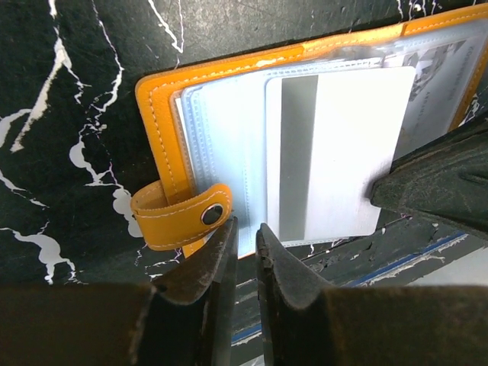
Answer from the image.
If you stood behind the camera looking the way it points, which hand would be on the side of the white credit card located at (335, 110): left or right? right
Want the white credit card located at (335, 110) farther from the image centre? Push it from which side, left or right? left
